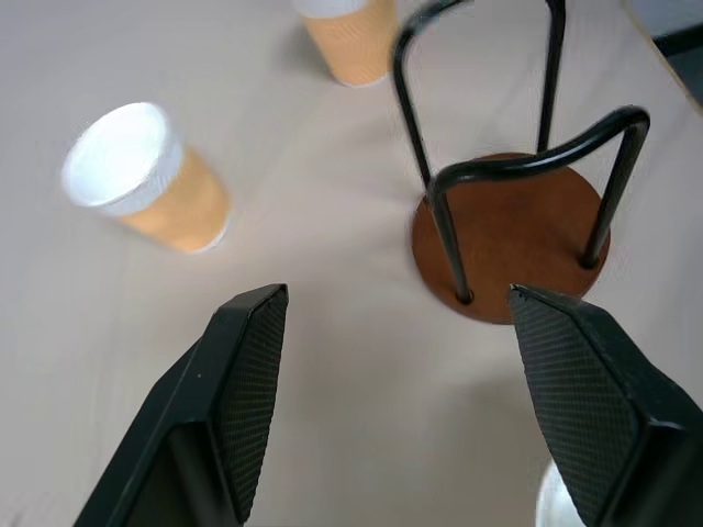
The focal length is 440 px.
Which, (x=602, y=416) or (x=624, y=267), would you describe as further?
(x=624, y=267)

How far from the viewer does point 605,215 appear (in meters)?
0.178

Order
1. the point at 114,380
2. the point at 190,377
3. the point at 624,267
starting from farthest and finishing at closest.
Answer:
the point at 114,380 → the point at 624,267 → the point at 190,377

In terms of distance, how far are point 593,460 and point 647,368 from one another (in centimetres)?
1.7

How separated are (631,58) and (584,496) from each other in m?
0.290

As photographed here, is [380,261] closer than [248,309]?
No

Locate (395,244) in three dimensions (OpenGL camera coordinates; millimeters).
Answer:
(27, 13, -267)

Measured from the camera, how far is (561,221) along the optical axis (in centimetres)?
23.2

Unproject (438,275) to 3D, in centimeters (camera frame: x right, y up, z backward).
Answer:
(4.9, -0.5, -24.3)

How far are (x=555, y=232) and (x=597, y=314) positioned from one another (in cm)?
16.9

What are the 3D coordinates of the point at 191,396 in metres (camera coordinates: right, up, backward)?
(-0.023, -0.019, -0.062)

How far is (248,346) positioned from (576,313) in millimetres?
58

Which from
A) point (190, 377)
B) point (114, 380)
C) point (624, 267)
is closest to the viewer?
point (190, 377)

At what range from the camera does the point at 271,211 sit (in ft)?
1.017

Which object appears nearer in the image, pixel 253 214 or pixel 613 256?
pixel 613 256

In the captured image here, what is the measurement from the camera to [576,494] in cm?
7.5

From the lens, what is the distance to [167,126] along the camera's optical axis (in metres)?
0.258

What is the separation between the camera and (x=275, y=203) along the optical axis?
312 mm

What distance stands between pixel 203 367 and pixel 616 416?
0.062 m

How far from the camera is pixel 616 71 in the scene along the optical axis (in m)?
0.266

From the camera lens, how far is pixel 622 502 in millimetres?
65

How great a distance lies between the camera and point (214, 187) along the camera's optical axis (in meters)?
0.294

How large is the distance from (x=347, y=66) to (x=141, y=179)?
16.3cm
